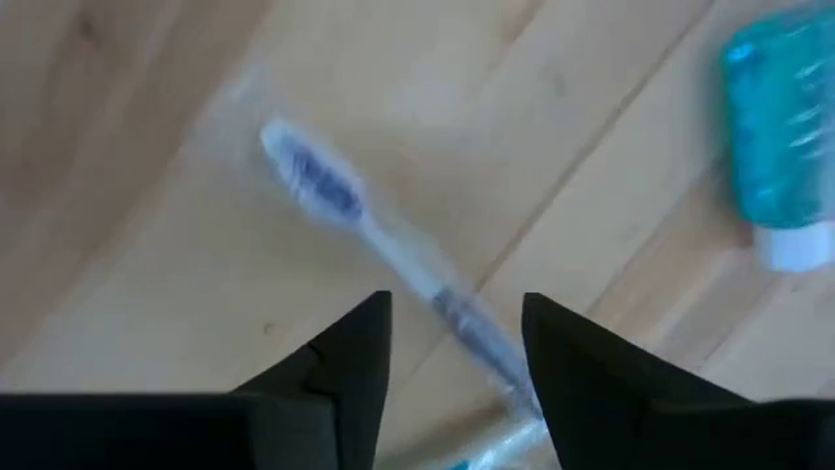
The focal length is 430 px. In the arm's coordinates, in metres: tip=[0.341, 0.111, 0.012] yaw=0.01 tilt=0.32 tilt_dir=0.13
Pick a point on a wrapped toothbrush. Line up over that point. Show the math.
Wrapped toothbrush: at (379, 248)
Spot straight below the gripper: (427, 273)
Error right in the picture ≈ -0.015 m
Error up in the picture ≈ 0.010 m
Picture right, in the arm's axes = (cos(yaw), sin(yaw)) = (cos(0.01), sin(0.01)) = (1.000, 0.010)
Picture up, in the arm's axes = (-sin(yaw), cos(yaw)) = (-0.010, 1.000)
Move = error right × picture right + error up × picture up = -0.015 × (1.000, 0.010) + 0.010 × (-0.010, 1.000) = (-0.015, 0.010) m
Target = tip + move = (0.341, 0.111) + (-0.015, 0.010) = (0.326, 0.121) m
Length of the move = √((-0.015)² + 0.010²) = 0.018 m
Lined up to begin with (within 0.02 m)? 0.018 < 0.02, so yes
